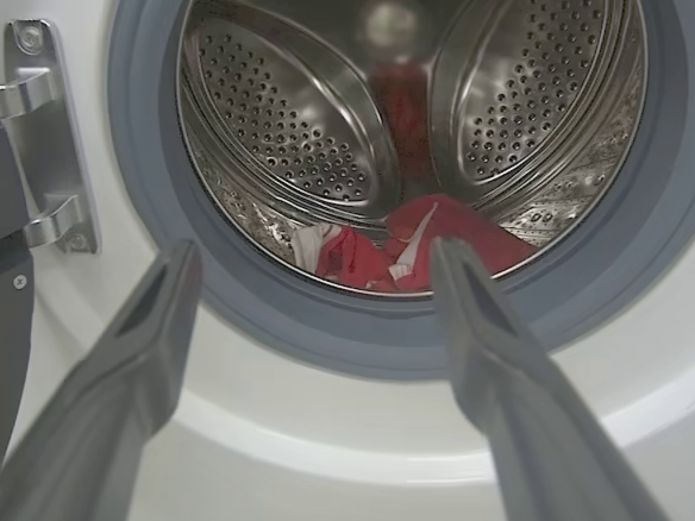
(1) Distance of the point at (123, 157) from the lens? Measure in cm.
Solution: Depth: 33.5 cm.
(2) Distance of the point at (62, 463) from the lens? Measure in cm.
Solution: Depth: 7.0 cm.
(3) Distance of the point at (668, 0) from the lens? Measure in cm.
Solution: Depth: 28.4 cm.
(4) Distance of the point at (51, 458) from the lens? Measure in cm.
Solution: Depth: 7.0 cm.
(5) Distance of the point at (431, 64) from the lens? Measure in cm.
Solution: Depth: 67.5 cm.
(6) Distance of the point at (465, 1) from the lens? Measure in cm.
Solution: Depth: 63.8 cm.
